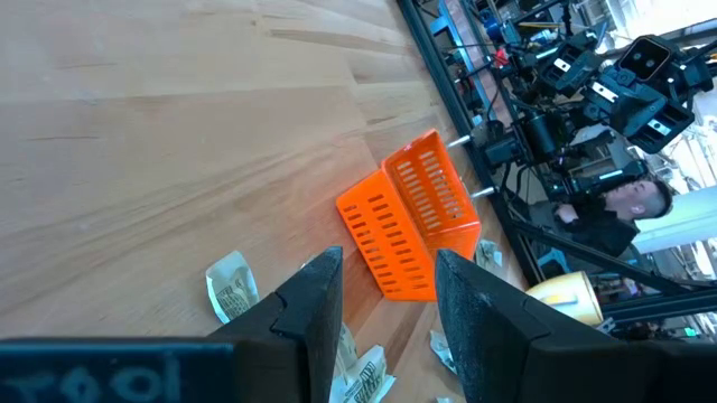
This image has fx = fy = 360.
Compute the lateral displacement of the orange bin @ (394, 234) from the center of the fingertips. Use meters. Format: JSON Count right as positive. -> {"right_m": 0.013}
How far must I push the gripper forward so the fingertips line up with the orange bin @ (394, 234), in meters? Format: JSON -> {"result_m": 0.132}
